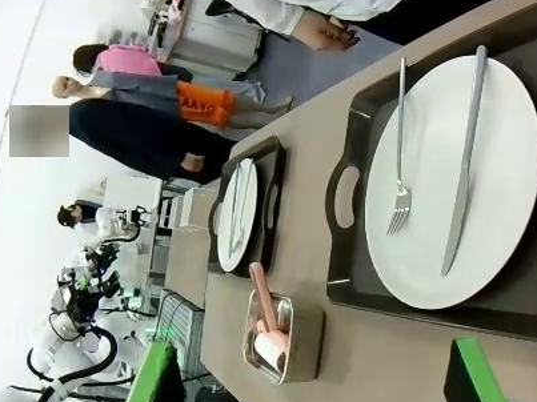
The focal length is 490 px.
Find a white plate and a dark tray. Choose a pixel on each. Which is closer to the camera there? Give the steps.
White plate: pixel (244, 181), depth ≈ 107.9 cm
Dark tray: pixel (259, 248), depth ≈ 95.1 cm
Comparison: 95.1 < 107.9
Closer to the camera: dark tray
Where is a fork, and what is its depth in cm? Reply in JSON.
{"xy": [404, 196], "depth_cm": 53.4}
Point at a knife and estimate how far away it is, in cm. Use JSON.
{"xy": [463, 192], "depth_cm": 44.5}
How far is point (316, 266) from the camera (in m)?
0.73
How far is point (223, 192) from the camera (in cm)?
126.1
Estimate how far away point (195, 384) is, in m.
2.09
